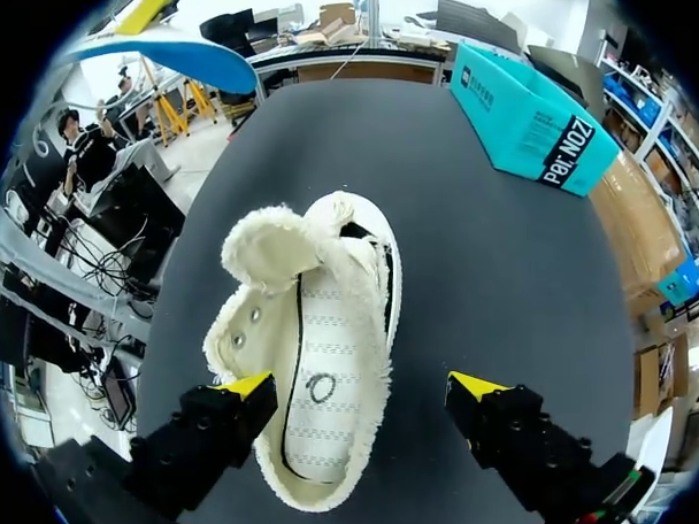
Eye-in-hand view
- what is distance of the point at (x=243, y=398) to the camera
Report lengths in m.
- 0.079 metres.
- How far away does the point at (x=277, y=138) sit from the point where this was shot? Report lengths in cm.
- 35.5 centimetres.
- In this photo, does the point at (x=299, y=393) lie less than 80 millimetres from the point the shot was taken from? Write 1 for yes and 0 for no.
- 0
